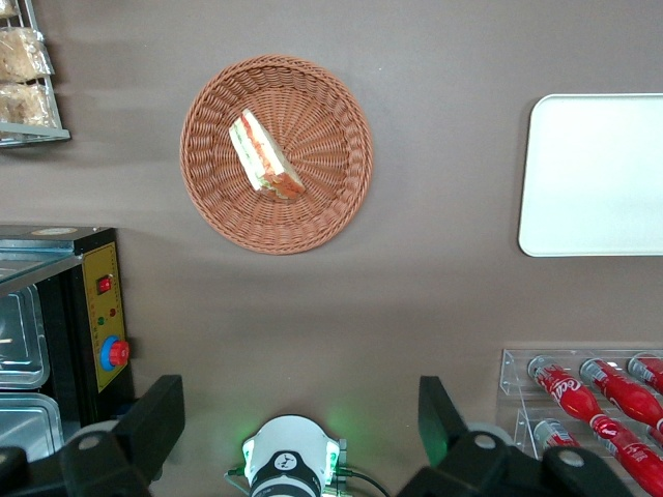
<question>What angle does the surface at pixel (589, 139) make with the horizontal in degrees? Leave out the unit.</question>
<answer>0</answer>
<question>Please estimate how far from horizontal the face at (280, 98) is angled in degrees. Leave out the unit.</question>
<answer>3</answer>
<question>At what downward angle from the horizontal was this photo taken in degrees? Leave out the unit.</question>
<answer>77</answer>
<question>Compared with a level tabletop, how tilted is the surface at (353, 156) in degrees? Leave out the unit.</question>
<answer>43</answer>
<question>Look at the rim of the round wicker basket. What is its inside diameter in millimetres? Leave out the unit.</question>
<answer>275</answer>
